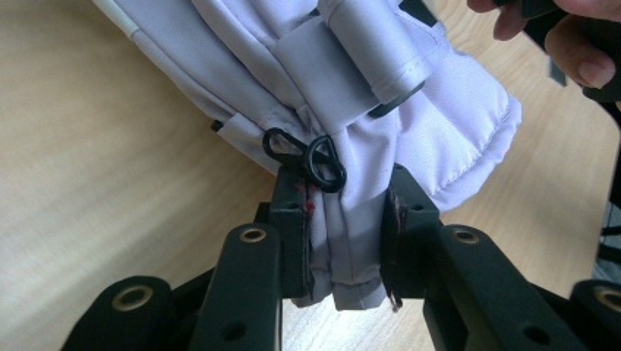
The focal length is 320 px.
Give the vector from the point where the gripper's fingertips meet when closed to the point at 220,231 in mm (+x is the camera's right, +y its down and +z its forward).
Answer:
(-52, 19, 35)

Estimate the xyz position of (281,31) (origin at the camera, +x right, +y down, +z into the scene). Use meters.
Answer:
(-0.008, -0.041, 0.090)

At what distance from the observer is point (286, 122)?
9.5cm

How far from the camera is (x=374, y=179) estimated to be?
0.300 feet

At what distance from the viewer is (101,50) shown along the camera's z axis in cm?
16.5

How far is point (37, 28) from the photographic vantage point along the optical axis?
0.158m

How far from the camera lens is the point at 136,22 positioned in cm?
9.6

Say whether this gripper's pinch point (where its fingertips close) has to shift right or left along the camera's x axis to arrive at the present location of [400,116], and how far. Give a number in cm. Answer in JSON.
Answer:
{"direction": "right", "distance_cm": 2.1}

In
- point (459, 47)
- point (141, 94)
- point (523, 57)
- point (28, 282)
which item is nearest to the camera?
point (28, 282)

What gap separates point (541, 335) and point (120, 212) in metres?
0.147

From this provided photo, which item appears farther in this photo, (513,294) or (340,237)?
(340,237)

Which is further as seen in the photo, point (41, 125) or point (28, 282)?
point (41, 125)

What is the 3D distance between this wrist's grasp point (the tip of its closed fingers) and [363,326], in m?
0.079

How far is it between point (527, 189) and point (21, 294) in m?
0.304

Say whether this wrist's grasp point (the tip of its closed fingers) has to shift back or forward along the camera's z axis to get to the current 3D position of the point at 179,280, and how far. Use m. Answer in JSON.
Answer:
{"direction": "forward", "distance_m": 0.020}

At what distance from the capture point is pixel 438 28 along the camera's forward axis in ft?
0.307

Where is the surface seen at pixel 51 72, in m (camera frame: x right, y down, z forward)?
(-0.124, -0.050, 0.151)

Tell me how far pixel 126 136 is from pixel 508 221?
0.798 feet

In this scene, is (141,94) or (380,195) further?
(141,94)

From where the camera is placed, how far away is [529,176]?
0.252 metres

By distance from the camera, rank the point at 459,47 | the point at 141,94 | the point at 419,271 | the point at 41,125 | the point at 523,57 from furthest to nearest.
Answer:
1. the point at 523,57
2. the point at 459,47
3. the point at 141,94
4. the point at 41,125
5. the point at 419,271

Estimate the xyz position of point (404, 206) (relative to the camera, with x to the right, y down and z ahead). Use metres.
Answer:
(0.023, 0.008, 0.079)

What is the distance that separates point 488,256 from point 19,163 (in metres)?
0.172

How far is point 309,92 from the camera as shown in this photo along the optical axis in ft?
0.287

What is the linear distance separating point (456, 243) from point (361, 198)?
1.14 inches

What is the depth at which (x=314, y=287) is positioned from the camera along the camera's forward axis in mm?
95
